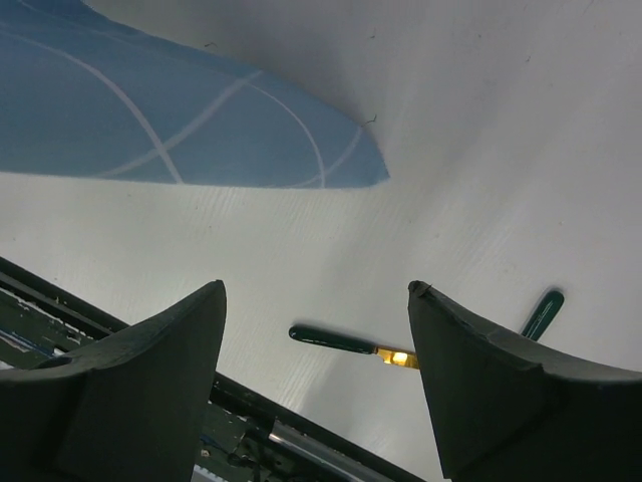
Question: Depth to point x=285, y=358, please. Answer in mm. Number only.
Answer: 401

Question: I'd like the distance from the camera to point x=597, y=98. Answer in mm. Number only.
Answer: 258

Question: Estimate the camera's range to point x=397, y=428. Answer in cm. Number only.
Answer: 40.4

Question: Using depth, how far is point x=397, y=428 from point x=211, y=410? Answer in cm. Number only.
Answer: 21.2

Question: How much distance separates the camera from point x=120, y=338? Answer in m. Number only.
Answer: 0.092

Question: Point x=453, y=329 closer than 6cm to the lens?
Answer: no

